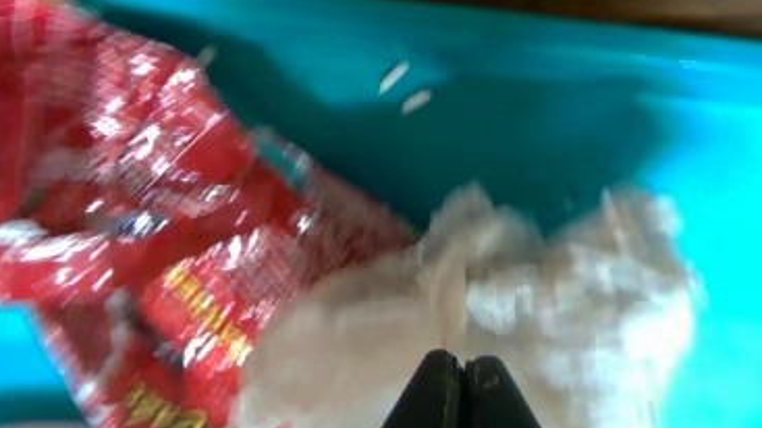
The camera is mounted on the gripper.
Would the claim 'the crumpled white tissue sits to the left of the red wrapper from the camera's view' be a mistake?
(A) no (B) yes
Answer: B
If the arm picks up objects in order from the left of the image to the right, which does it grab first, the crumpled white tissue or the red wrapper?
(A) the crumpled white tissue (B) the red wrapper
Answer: B
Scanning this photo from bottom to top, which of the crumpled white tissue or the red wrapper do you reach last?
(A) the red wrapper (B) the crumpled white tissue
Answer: A
